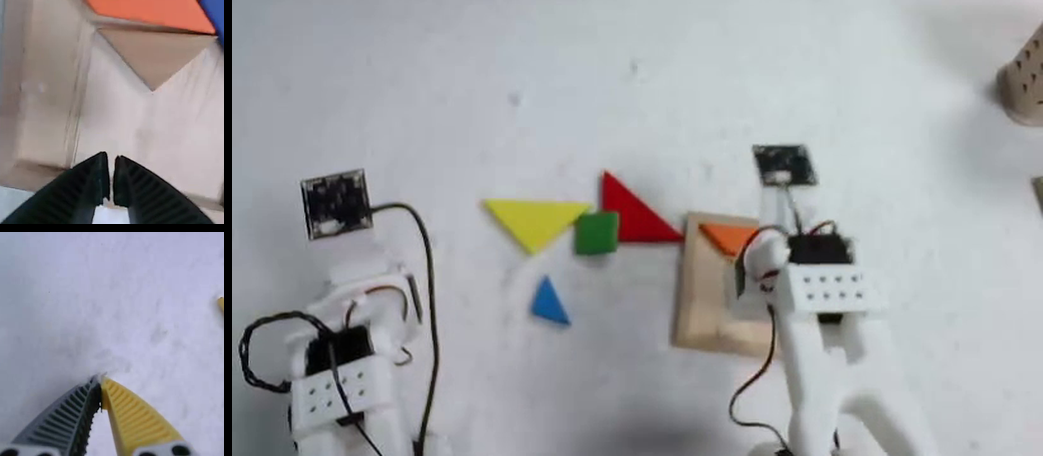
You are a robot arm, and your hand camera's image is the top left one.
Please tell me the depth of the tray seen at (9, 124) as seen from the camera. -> about 158 mm
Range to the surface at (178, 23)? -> about 139 mm
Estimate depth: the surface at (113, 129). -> about 160 mm
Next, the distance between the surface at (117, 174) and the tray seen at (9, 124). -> about 65 mm
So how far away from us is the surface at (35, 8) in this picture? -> about 146 mm
